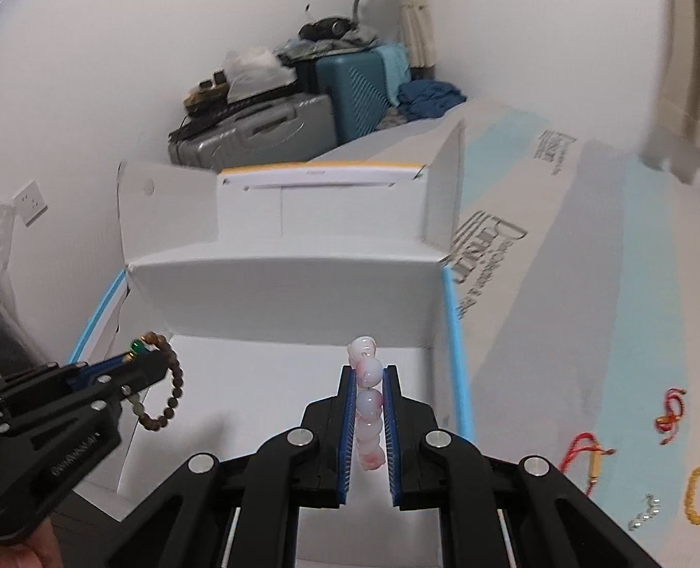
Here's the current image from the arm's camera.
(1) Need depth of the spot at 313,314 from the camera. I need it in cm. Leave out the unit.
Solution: 31.0
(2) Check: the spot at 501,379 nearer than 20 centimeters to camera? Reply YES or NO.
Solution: NO
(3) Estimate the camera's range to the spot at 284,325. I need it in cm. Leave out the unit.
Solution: 32.6
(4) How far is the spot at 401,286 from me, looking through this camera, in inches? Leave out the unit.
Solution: 10.7
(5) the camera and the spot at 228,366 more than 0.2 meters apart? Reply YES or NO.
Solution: YES
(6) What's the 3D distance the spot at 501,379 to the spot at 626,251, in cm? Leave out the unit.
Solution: 40.2
